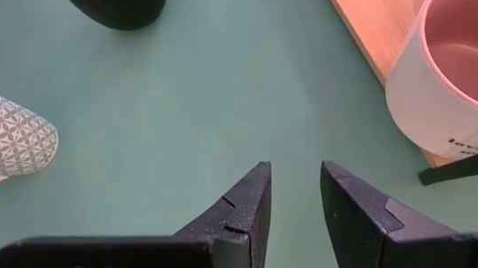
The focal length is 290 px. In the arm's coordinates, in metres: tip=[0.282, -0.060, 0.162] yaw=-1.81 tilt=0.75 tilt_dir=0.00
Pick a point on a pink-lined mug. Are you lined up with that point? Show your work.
Pink-lined mug: at (477, 67)
Going straight down, the gripper lands at: (326, 213)
Gap right in the picture ~ 0.123 m
Gap up in the picture ~ 0.099 m
Picture right, in the arm's axes = (cos(yaw), sin(yaw)) = (cos(-1.81), sin(-1.81)) = (-0.237, -0.972)
Picture up, in the arm's axes = (-sin(yaw), cos(yaw)) = (0.972, -0.237)
Move = gap right * picture right + gap up * picture up = 0.123 * (-0.237, -0.972) + 0.099 * (0.972, -0.237) = (0.067, -0.143) m
New position = tip + move = (0.282, -0.060) + (0.067, -0.143) = (0.349, -0.203) m
Length of the move = sqrt(0.067**2 + (-0.143)**2) = 0.158 m
Lined up (within 0.02 m)? 0.158 >= 0.02, so no
